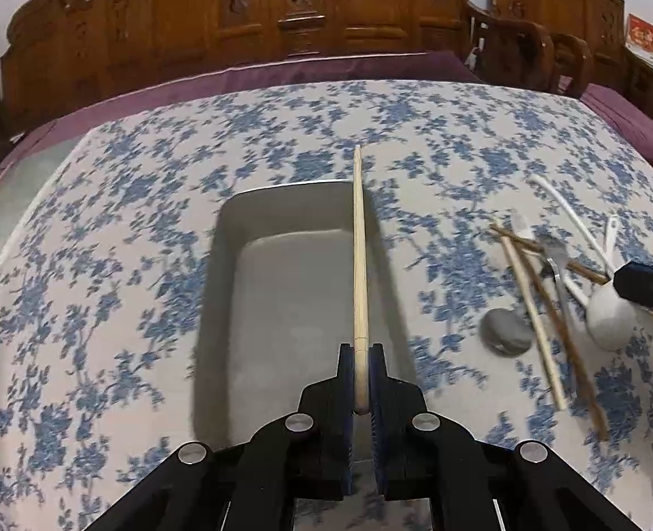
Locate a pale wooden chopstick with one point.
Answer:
(360, 252)

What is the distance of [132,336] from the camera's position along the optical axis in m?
0.254

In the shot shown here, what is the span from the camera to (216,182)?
1.246ft

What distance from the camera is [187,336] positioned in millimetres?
253

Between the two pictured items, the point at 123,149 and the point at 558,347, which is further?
the point at 123,149

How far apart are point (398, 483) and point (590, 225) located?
1.242 ft

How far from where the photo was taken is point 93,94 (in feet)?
3.495

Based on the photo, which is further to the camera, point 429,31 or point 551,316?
point 429,31

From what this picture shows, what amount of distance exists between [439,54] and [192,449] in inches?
50.64

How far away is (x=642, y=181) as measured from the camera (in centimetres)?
36.0

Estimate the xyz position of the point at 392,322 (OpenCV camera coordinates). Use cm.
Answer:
(4.8, 4.2, 24.6)

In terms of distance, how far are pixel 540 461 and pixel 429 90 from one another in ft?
1.986

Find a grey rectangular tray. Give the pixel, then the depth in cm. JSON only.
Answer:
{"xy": [228, 280], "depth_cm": 26.8}

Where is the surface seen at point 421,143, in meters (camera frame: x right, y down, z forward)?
(0.120, -0.157, 0.411)

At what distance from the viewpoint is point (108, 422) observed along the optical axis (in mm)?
206

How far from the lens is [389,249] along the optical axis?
0.296m

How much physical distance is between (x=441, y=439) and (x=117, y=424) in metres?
0.243

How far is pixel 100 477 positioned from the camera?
0.177 m
